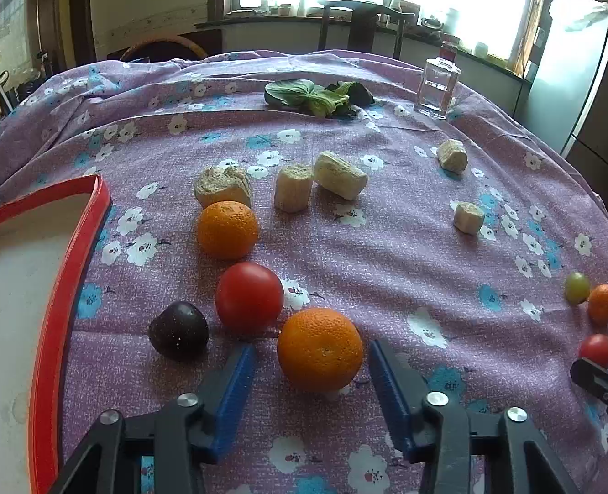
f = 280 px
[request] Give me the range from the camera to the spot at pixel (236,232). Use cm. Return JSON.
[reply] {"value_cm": 14.7}
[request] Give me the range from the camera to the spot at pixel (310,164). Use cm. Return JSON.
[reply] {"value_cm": 23.2}
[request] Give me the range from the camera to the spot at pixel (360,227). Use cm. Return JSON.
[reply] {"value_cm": 18.7}
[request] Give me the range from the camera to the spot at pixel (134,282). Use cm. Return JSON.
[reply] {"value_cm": 14.4}
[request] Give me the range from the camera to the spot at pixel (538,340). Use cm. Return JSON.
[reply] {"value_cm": 13.1}
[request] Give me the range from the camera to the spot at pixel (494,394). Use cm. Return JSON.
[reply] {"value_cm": 10.8}
